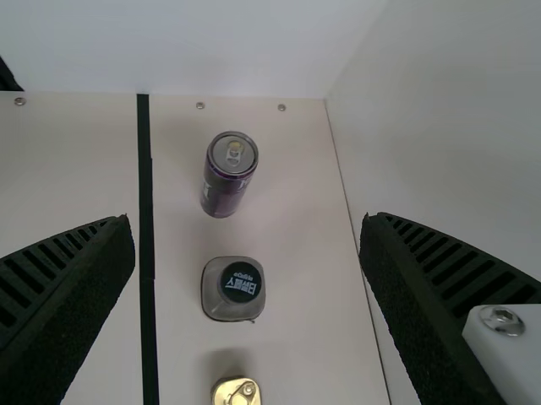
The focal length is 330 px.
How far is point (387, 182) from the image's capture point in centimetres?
45.4

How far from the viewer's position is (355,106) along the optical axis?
51.6 centimetres

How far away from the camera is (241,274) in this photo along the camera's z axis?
0.996 feet

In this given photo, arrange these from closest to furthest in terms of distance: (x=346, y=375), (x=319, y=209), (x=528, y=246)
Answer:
(x=528, y=246) → (x=346, y=375) → (x=319, y=209)

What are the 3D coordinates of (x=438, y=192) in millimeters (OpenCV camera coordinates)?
(188, -10, 372)

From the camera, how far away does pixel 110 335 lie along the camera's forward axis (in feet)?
1.324

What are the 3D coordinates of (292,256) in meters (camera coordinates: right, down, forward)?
(0.032, 0.082, 0.494)

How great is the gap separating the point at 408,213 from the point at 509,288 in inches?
14.50

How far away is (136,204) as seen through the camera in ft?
1.525

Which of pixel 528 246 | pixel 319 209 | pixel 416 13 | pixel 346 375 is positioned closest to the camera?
pixel 528 246

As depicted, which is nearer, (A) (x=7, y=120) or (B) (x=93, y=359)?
(B) (x=93, y=359)

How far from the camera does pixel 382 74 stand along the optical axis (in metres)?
0.448

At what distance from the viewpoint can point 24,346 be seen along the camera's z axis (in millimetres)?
62

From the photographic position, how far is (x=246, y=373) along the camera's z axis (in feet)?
1.396

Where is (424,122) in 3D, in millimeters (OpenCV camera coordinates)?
(179, -92, 384)

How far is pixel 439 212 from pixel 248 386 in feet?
0.963

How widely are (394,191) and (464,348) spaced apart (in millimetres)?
404

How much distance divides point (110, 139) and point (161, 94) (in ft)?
0.364

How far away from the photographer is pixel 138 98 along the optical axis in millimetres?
521

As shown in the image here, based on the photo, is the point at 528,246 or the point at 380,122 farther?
the point at 380,122

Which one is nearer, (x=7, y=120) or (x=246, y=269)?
(x=246, y=269)

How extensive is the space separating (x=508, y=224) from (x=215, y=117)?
42.2cm

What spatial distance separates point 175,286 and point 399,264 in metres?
0.401
